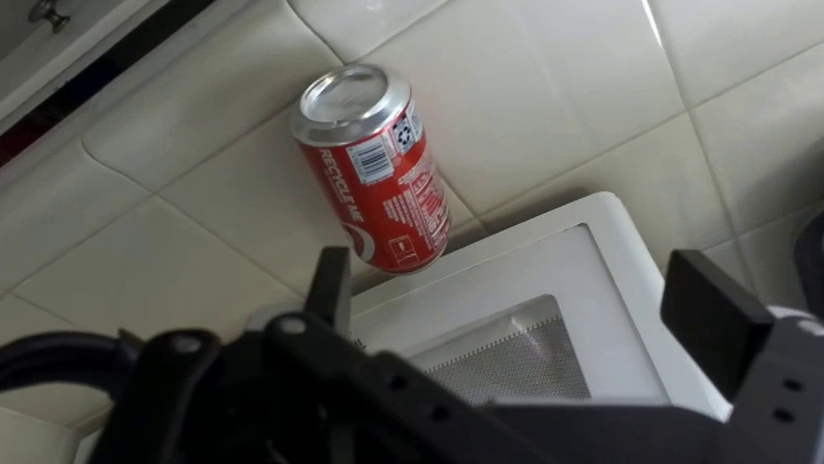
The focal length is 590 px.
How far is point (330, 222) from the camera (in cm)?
40.8
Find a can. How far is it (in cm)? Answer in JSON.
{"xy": [385, 187], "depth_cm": 29.6}
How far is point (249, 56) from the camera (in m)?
0.308
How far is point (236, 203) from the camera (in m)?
0.384
